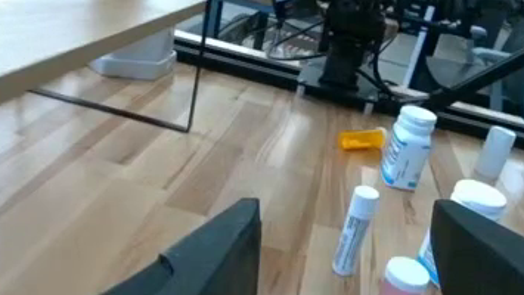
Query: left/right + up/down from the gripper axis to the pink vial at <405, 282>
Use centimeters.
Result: Move the gripper 4.5 centimeters to the right and 12.0 centimeters down.
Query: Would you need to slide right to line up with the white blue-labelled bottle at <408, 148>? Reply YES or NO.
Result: YES
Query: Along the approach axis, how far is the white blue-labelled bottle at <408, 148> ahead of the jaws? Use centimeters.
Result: Approximately 38.0 centimeters.
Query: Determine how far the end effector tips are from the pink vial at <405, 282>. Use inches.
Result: Something like 7.5 inches.
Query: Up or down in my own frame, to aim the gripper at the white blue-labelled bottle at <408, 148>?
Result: It's down.
